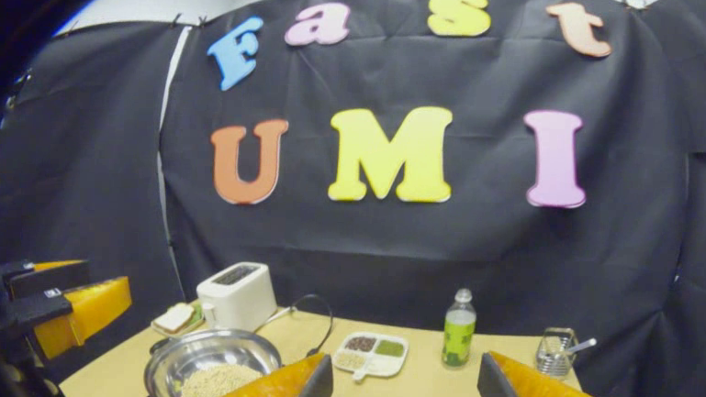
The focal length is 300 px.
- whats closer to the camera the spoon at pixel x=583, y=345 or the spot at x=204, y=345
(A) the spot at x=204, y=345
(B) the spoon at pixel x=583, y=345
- B
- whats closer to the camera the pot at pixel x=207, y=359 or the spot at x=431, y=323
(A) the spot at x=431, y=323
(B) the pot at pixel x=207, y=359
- B
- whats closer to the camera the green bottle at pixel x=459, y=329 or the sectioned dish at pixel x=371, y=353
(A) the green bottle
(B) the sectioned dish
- A
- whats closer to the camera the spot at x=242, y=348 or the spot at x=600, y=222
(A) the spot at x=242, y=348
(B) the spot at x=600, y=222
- A
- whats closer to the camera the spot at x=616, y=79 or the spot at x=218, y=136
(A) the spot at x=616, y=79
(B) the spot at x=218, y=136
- A
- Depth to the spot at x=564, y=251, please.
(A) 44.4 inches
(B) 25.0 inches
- B
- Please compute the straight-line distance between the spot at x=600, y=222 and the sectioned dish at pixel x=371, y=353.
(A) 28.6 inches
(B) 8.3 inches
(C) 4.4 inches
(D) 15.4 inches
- A
